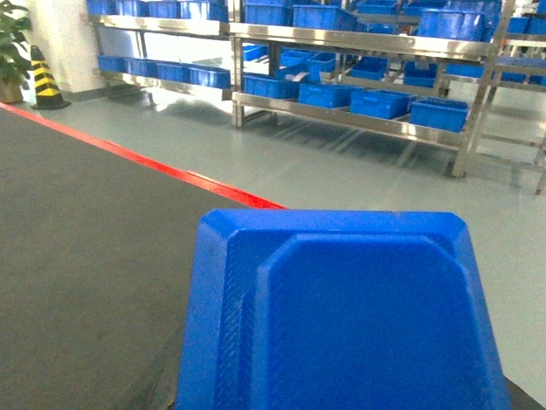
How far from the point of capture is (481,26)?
2104mm

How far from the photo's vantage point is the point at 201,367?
0.073 meters

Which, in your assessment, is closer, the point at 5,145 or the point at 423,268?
the point at 423,268

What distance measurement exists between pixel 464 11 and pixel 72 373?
8.363 ft

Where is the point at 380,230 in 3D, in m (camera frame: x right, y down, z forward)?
(0.024, 0.006, 0.078)

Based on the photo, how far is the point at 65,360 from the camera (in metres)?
0.310

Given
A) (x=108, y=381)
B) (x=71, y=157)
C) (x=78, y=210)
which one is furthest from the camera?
(x=71, y=157)

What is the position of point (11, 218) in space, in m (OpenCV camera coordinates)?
(-0.372, 0.019, 0.513)

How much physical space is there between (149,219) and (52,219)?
137 mm

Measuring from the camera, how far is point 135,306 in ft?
1.205

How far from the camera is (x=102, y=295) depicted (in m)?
0.380

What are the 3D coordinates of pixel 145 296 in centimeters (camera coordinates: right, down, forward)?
(-13.6, 9.9, 38.0)

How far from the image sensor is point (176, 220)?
1.694 feet

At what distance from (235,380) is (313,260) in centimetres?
2.8

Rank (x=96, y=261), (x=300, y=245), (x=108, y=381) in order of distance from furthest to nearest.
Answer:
(x=96, y=261) → (x=108, y=381) → (x=300, y=245)

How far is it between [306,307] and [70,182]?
65.7 centimetres

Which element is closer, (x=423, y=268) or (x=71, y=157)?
(x=423, y=268)

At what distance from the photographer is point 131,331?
0.339 meters

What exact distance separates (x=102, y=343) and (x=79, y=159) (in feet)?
1.623

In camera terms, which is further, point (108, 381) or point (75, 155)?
point (75, 155)

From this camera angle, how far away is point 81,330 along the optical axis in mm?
338

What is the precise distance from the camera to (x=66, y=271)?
1.354 ft
